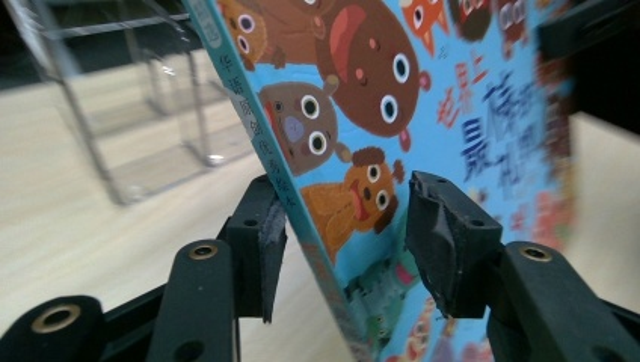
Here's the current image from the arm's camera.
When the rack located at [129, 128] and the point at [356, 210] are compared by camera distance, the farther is the rack located at [129, 128].
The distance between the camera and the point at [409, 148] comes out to 0.112 metres.
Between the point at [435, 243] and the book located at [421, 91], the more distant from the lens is the book located at [421, 91].
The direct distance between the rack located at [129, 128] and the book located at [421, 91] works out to 0.316 metres.
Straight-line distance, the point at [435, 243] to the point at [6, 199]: 0.325 metres.
